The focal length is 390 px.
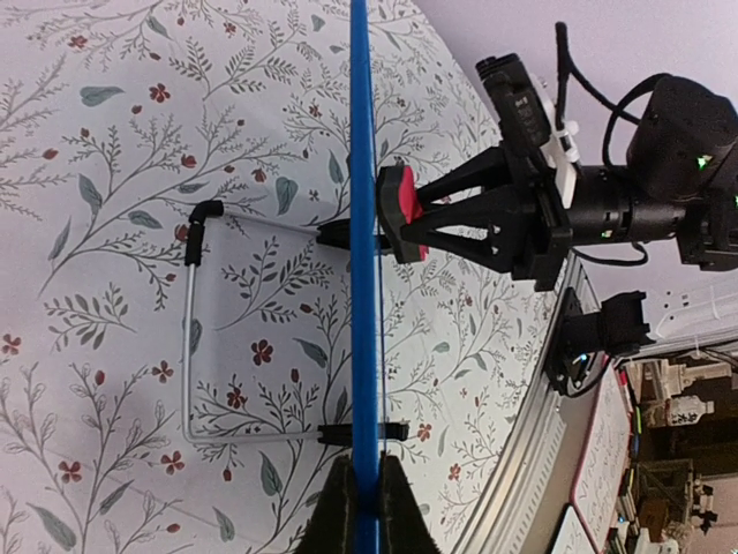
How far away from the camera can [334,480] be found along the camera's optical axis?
0.078 metres

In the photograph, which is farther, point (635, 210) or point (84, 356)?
point (635, 210)

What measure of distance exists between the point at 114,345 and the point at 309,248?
0.158 meters

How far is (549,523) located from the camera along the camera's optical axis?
43.9 centimetres

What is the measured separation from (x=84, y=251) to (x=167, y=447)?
12.4 cm

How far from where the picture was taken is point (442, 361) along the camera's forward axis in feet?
1.196

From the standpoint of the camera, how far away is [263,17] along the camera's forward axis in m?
0.320

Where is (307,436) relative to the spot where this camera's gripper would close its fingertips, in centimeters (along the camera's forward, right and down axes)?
(16.2, -4.1, 6.3)

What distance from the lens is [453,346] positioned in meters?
0.381

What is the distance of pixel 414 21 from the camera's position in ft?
1.701

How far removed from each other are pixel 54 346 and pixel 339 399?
0.644 feet

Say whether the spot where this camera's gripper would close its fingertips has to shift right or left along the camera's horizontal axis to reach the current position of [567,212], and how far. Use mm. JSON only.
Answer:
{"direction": "right", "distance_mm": 126}

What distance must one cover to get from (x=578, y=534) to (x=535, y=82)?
0.679 metres

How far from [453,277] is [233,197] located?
0.242 meters

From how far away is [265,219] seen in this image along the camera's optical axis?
0.277m

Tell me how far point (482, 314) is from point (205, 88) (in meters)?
0.357

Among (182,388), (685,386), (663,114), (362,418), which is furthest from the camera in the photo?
(685,386)

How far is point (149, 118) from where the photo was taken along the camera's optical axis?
0.759 feet

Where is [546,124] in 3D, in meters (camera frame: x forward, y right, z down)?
(0.178, 0.093, -0.076)

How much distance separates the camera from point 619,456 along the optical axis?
68.4cm

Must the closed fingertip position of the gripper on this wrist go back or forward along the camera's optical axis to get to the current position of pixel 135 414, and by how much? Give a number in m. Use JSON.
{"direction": "forward", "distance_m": 0.094}

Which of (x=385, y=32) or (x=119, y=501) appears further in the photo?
(x=385, y=32)

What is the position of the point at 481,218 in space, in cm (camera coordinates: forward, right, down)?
(22.9, 7.0, -3.2)

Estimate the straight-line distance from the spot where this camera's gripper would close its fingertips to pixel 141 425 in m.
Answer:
0.163

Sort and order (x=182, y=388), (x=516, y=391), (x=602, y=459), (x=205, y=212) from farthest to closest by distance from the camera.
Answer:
(x=602, y=459) → (x=516, y=391) → (x=205, y=212) → (x=182, y=388)

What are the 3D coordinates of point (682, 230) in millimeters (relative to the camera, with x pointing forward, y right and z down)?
(214, 223, -29)
